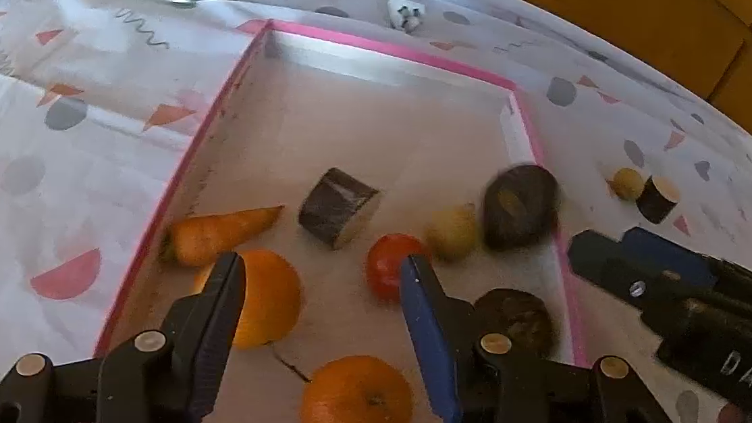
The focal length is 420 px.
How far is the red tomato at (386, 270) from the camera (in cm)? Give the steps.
True span ≈ 2.9 cm
Edges: (372, 292), (411, 236)
Apparent span = sqrt((411 - 372)^2 + (292 - 236)^2) = 68 px
Depth = focal length * true span / apparent span = 420 * 2.9 / 68 = 17.9 cm
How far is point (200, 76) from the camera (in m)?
0.270
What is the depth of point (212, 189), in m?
0.203
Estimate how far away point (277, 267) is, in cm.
14.6
